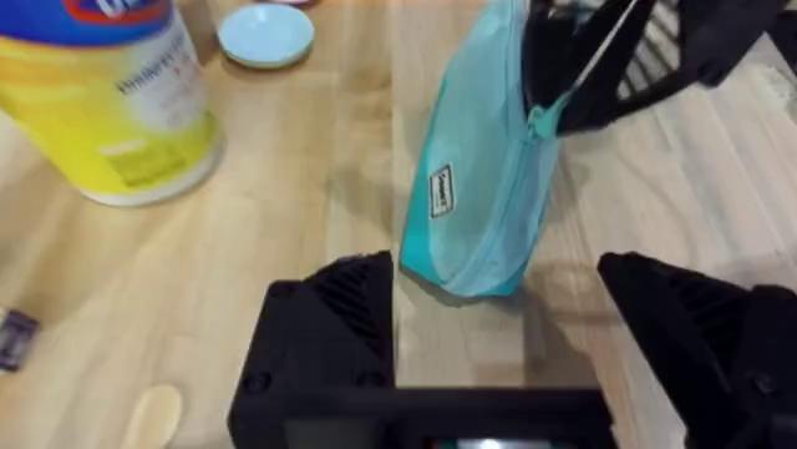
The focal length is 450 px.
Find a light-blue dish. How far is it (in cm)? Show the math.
Position in the image: (265, 35)
Endpoints: (217, 36), (314, 36)
Apparent size = 314 − 217 = 97 px
Real size ≈ 8.0 cm
Depth = focal length × real size ÷ apparent size = 450 × 8.0 ÷ 97 = 37.1 cm
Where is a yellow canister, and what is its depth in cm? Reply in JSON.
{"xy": [101, 101], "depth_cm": 23.3}
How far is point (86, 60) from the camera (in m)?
0.214
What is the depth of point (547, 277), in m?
0.301
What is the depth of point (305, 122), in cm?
35.8
